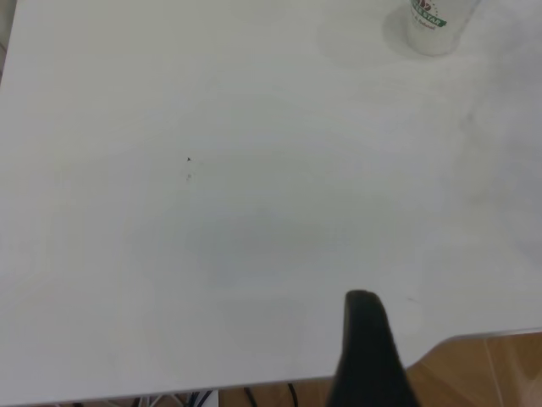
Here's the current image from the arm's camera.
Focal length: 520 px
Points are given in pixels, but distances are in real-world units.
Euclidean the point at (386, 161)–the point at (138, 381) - 0.32 meters
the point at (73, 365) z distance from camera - 0.47 meters
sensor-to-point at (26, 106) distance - 0.59 meters
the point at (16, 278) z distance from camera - 0.50 meters
